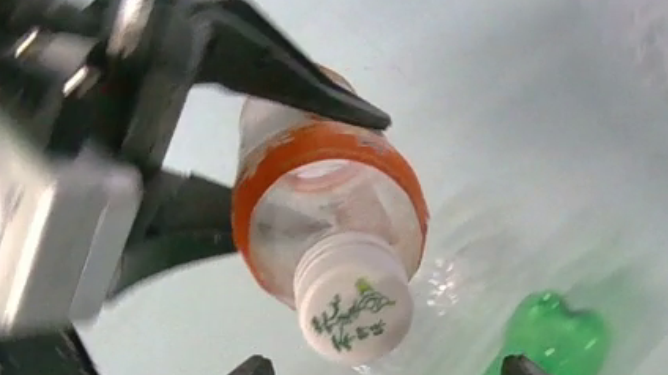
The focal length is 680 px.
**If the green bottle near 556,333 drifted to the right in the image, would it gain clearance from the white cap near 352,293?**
yes

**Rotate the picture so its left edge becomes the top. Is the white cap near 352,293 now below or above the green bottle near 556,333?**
above

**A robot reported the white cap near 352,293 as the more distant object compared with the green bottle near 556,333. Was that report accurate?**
no

